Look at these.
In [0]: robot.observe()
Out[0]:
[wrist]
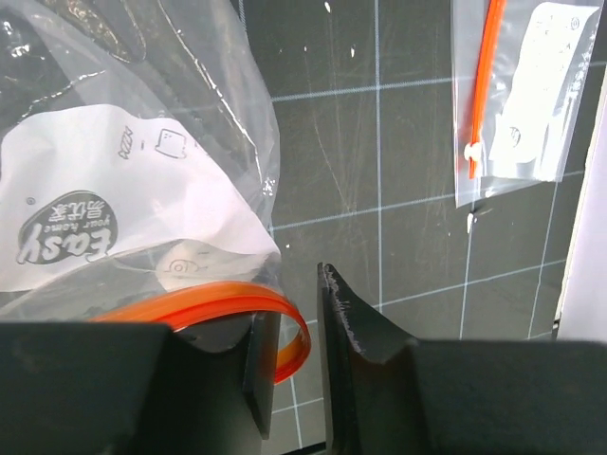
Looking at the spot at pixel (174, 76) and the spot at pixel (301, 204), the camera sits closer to the spot at pixel (174, 76).
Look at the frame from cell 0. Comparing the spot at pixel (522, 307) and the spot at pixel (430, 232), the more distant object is the spot at pixel (522, 307).
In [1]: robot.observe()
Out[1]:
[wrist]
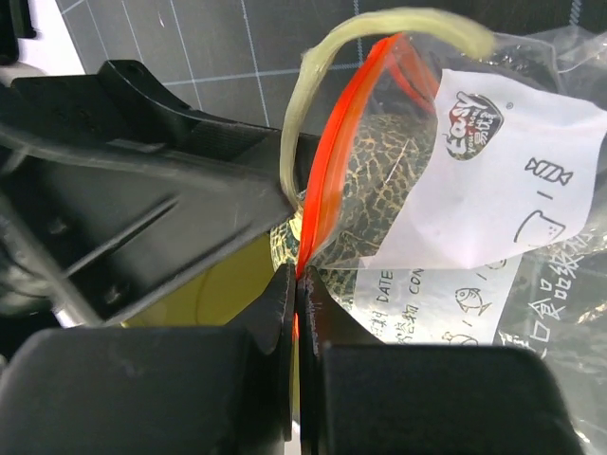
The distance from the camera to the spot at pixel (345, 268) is 14 cm.
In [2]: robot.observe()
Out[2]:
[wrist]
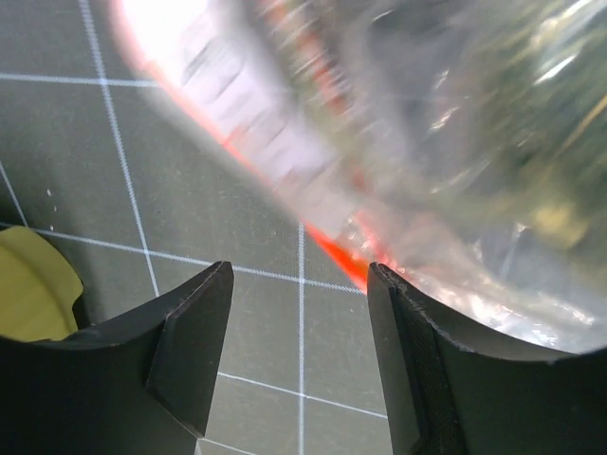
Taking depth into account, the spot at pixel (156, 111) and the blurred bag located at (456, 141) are 15 cm apart.
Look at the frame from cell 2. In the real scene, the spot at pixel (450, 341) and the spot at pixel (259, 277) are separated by 17 cm, point to point.
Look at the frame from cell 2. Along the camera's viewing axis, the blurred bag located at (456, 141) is 16 cm out.
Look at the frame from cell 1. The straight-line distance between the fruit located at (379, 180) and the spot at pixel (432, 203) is 2 cm.
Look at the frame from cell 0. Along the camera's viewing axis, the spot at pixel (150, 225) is 29 cm out.
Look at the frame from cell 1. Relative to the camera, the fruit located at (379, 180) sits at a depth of 15 cm.
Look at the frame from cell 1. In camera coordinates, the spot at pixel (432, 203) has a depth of 14 cm.
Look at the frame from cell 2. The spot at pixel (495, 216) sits 17 cm from the camera.
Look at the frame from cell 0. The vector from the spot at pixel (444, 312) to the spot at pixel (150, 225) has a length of 33 cm.
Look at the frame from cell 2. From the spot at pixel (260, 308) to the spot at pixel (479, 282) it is 13 cm.
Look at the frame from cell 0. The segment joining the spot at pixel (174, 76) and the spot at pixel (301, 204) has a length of 14 cm.
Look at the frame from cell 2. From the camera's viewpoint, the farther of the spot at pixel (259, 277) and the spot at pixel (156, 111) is the spot at pixel (259, 277).
